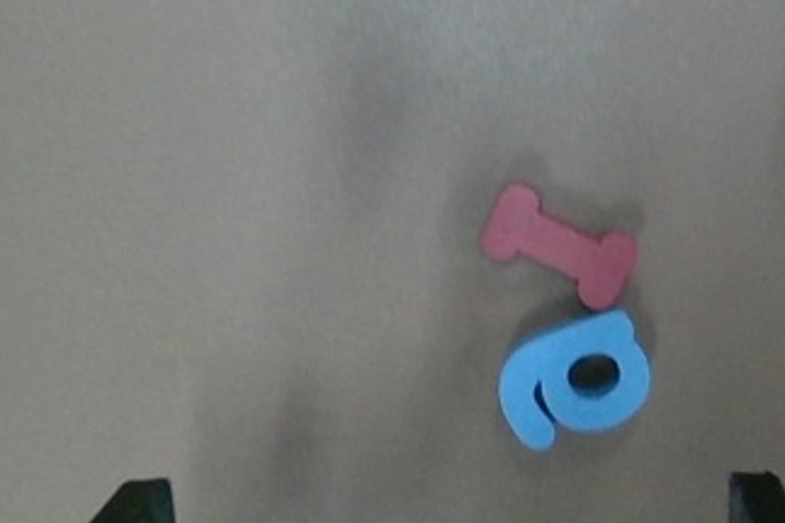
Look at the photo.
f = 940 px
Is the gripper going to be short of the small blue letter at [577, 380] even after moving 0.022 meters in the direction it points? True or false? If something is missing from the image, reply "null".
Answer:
True
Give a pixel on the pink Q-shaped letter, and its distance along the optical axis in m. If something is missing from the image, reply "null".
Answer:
null
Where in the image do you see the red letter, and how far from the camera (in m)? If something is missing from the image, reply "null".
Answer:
[557, 242], 0.203 meters
